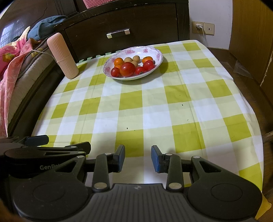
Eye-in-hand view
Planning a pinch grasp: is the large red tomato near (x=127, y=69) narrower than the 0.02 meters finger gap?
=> No
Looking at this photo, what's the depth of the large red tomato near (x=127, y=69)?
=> ~0.315 meters
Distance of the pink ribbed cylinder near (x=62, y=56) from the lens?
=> ~0.337 meters
